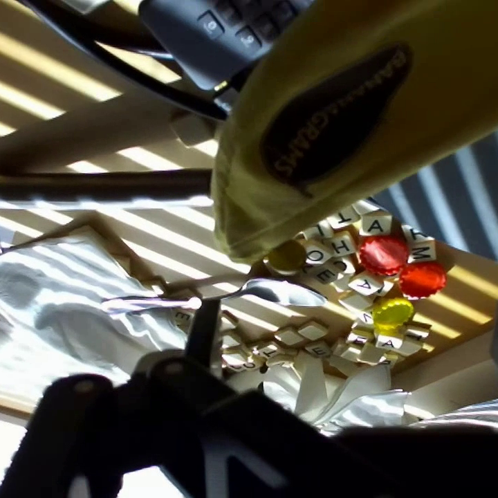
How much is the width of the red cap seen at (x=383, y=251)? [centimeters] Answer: 3.1 centimeters
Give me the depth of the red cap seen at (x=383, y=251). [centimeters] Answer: 32.7 centimeters
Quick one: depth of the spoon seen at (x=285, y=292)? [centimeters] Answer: 36.8 centimeters
